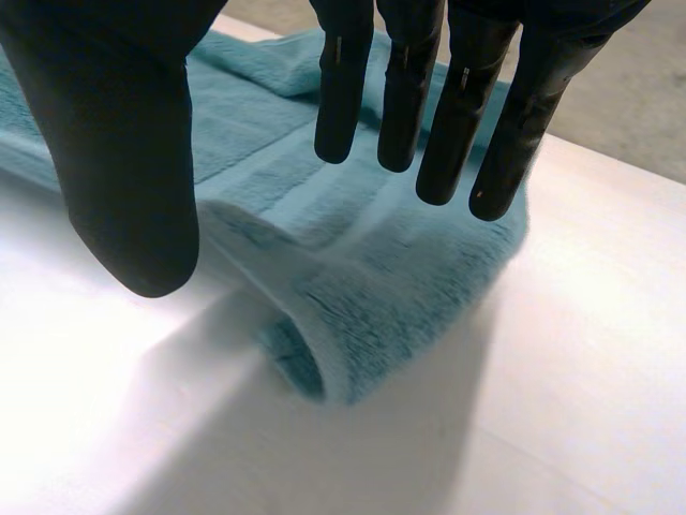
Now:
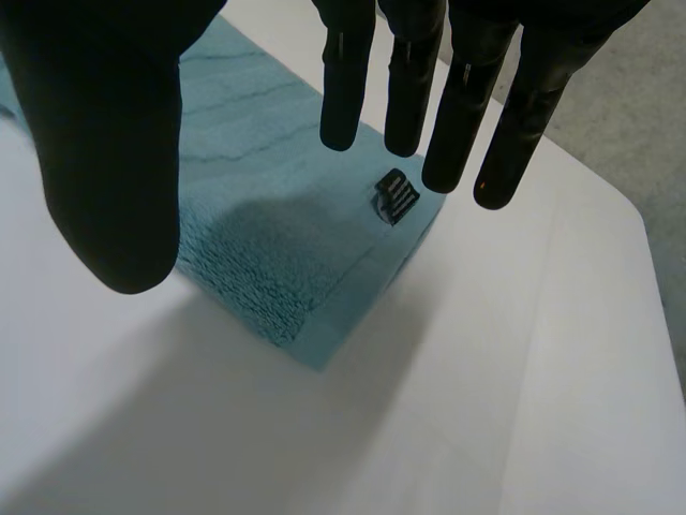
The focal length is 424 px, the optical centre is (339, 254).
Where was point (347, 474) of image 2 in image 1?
out of view
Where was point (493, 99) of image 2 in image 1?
[617, 160]
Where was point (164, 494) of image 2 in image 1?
out of view
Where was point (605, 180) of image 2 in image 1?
out of view
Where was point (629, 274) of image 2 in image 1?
out of view
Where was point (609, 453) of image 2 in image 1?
out of view
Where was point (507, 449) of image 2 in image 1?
out of view
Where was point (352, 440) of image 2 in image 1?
out of view
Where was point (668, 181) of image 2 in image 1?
out of view
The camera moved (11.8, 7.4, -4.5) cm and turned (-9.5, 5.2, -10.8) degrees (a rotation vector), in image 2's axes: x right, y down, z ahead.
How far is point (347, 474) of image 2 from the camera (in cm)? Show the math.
In image 1: out of view, so can't triangulate
Depth ≈ 17.9 cm
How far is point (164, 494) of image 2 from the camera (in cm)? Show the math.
In image 1: out of view, so can't triangulate
Depth ≈ 14.7 cm
